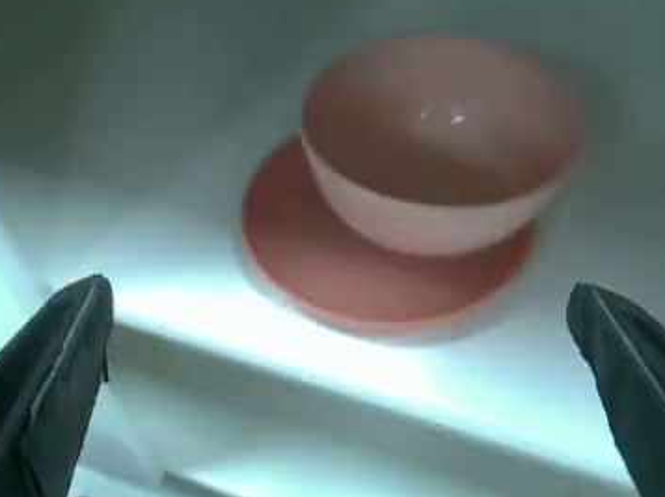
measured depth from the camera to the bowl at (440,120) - 34.7 centimeters
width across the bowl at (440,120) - 14.2 centimeters
